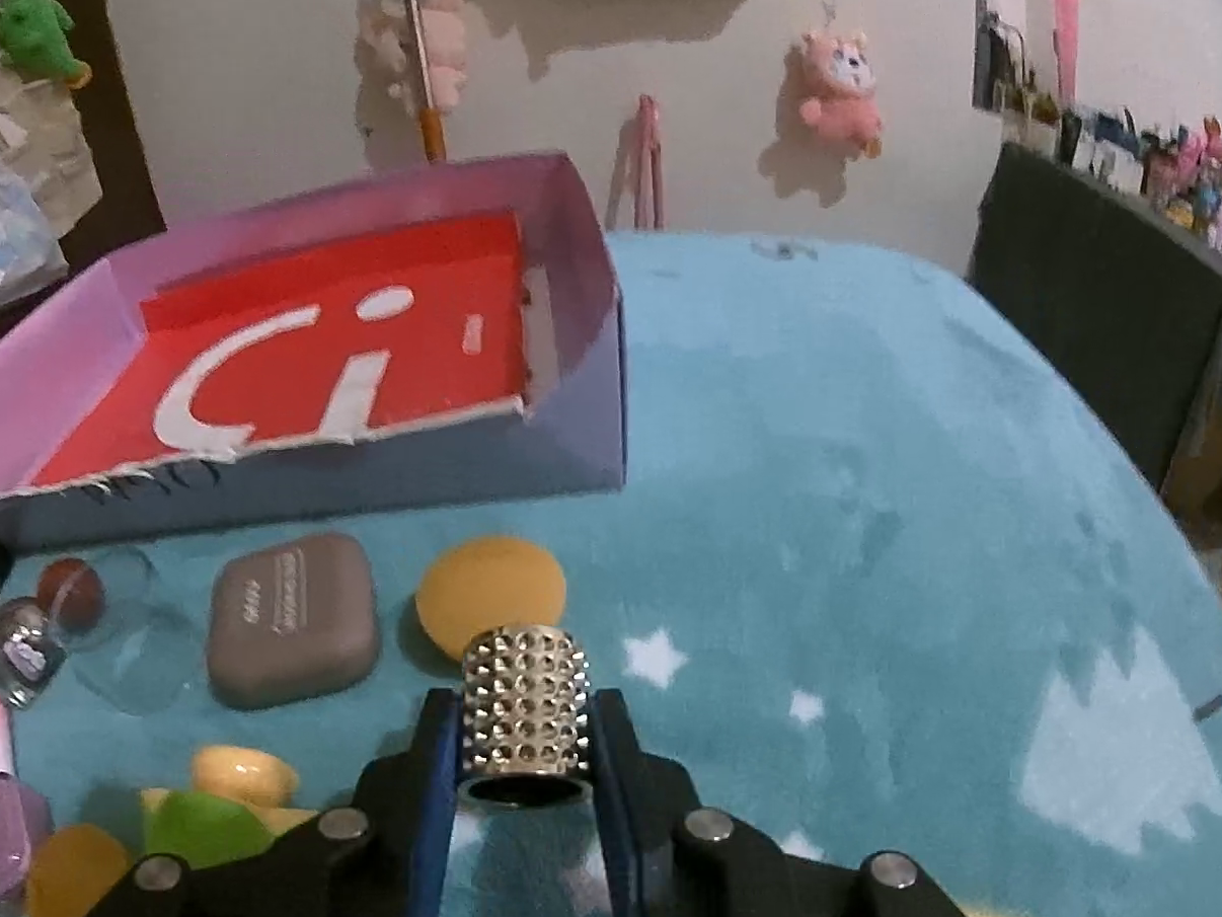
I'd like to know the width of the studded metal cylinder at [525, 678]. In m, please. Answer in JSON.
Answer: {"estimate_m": 0.023}
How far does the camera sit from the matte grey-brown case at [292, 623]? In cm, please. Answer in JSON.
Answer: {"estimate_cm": 15.2}
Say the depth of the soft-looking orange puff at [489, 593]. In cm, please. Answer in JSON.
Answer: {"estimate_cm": 15.4}
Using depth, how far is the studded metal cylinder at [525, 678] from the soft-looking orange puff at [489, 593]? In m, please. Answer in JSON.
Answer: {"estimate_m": 0.044}
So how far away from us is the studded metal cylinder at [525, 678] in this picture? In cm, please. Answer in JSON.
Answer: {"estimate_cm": 11.3}
